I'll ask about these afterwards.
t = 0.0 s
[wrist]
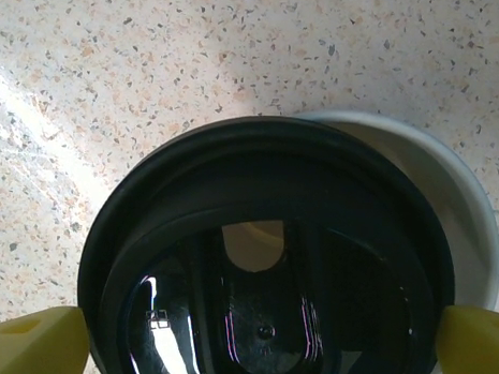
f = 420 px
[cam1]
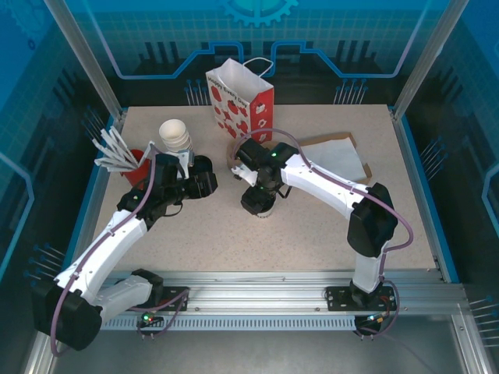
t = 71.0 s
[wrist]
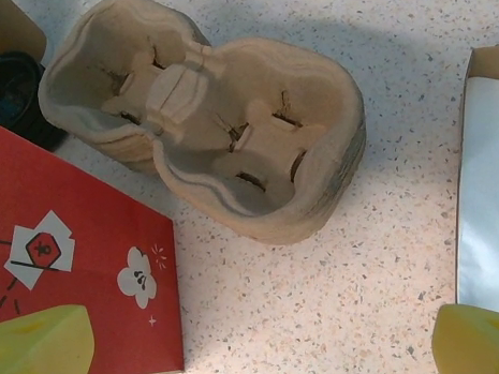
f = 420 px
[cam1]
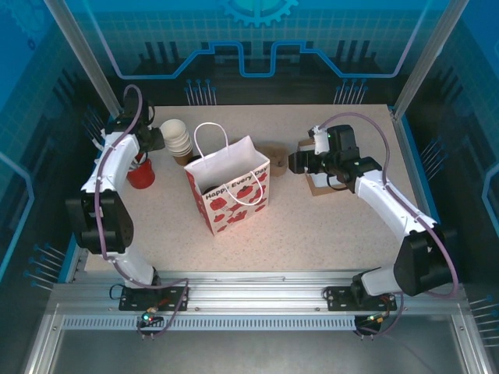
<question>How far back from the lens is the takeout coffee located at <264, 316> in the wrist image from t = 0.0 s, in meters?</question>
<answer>0.095 m</answer>
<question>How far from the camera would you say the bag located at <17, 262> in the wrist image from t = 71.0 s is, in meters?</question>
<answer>0.182 m</answer>
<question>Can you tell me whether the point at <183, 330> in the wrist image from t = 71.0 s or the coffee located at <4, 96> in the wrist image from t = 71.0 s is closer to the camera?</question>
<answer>the point at <183, 330> in the wrist image from t = 71.0 s</answer>
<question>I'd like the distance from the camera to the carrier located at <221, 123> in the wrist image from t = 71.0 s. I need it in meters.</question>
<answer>0.257 m</answer>
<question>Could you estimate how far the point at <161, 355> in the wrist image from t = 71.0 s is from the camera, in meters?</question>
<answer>0.264 m</answer>
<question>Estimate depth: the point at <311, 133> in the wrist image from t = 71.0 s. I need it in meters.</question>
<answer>0.255 m</answer>
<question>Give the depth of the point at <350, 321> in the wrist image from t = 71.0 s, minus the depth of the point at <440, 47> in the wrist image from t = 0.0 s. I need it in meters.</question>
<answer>0.065 m</answer>
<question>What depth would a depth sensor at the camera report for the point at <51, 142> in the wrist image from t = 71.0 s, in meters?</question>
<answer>0.383 m</answer>
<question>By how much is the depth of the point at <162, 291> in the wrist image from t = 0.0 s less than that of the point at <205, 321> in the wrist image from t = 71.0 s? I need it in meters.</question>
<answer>0.201 m</answer>
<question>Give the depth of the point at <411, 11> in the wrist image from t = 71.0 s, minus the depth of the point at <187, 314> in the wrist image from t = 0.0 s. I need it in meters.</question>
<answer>0.220 m</answer>
